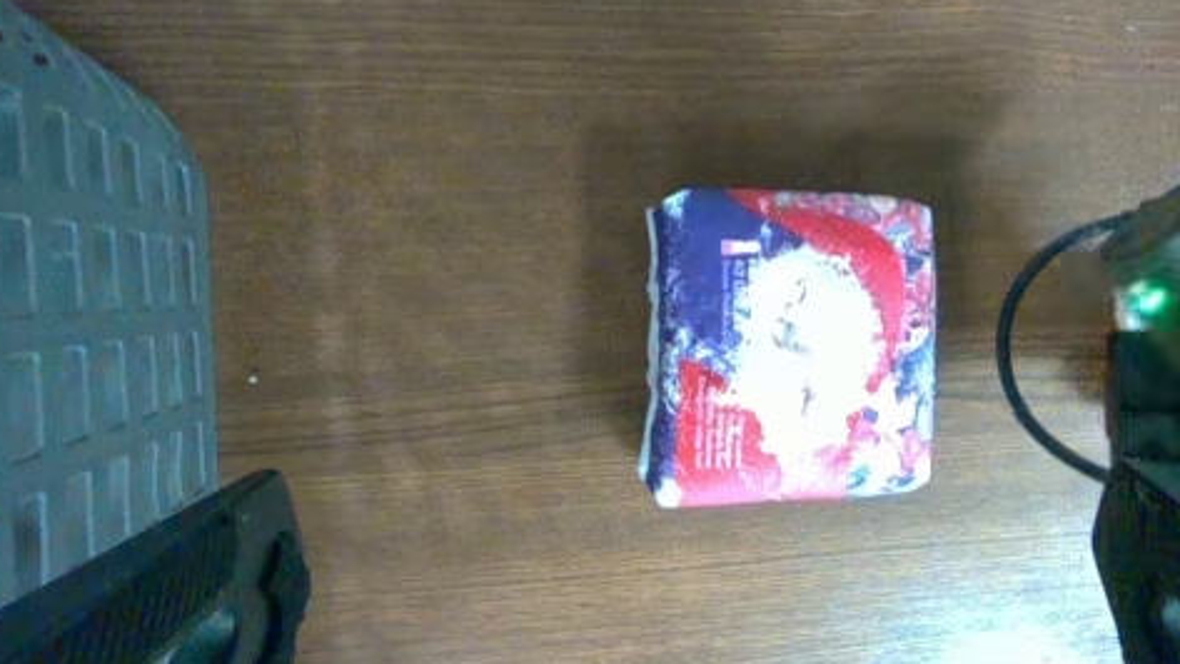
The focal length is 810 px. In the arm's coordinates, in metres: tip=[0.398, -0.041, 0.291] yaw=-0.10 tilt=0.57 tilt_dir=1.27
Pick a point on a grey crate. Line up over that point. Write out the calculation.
Grey crate: pixel (61, 450)
Spot straight below the gripper: (622, 357)
Offset right in the picture ≈ -0.163 m
Offset up in the picture ≈ -0.018 m
Picture right, in the arm's axes = (cos(yaw), sin(yaw)) = (cos(-0.10), sin(-0.10)) = (0.995, -0.100)
Picture up, in the arm's axes = (-sin(yaw), cos(yaw)) = (0.100, 0.995)
Move = offset right × picture right + offset up × picture up = -0.163 × (0.995, -0.100) + (-0.018) × (0.100, 0.995) = (-0.164, -0.002) m
Target = tip + move = (0.398, -0.041) + (-0.164, -0.002) = (0.234, -0.043) m
Distance to move = √((-0.164)² + (-0.002)²) = 0.164 m
Lined up before the move (within 0.02 m)? 0.164 ≥ 0.02, so no
